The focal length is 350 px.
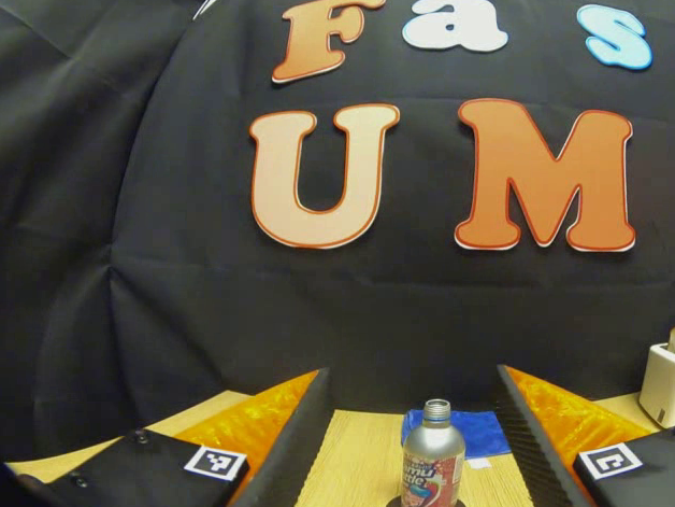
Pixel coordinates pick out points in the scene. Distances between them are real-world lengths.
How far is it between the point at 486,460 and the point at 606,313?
1.198 ft

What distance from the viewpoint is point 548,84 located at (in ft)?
1.693

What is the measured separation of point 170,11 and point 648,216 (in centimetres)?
146.7

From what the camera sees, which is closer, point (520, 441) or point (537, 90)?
point (520, 441)

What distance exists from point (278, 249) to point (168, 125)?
1.495 ft

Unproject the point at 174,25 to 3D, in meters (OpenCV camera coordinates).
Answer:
(-0.595, -0.802, 0.793)

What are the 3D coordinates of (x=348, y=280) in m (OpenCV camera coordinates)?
(0.019, 0.053, 0.597)

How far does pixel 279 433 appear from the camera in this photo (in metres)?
0.100

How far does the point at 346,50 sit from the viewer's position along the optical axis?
26.25 inches

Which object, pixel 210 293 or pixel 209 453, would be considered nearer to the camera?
pixel 209 453

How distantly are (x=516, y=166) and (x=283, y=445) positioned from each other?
1.919 ft

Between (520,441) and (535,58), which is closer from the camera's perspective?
(520,441)

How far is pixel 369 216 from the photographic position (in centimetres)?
58.7

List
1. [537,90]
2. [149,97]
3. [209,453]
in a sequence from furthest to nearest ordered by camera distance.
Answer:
[149,97], [537,90], [209,453]

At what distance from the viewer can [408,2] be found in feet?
2.121

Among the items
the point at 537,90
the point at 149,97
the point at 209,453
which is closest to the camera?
the point at 209,453

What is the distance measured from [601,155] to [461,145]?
27.6 centimetres

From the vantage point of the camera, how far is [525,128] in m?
0.514

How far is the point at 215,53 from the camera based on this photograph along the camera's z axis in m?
0.752

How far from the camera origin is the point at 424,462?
25.4cm

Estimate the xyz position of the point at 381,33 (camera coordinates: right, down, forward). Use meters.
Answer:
(0.074, -0.579, 0.647)

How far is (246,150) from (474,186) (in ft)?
1.553

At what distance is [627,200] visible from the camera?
452 mm
